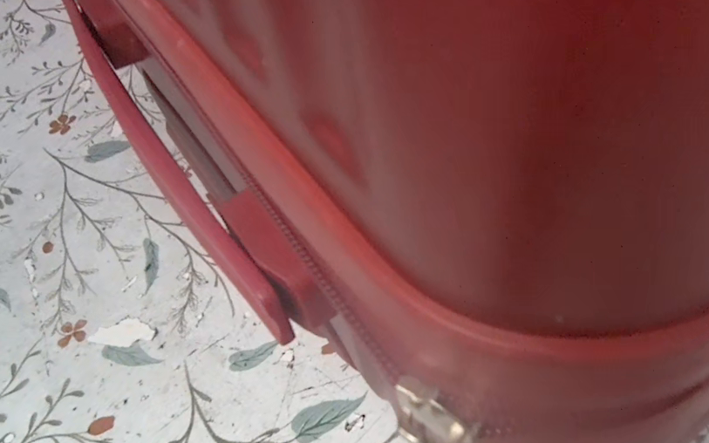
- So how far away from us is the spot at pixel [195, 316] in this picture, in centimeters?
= 28.6
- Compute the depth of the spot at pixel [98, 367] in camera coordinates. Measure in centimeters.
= 27.9
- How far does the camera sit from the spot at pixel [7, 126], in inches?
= 16.6
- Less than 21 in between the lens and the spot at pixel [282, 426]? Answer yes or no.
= yes
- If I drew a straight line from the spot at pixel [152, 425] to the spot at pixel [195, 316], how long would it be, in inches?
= 2.0
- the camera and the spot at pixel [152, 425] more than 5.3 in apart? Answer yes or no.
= yes
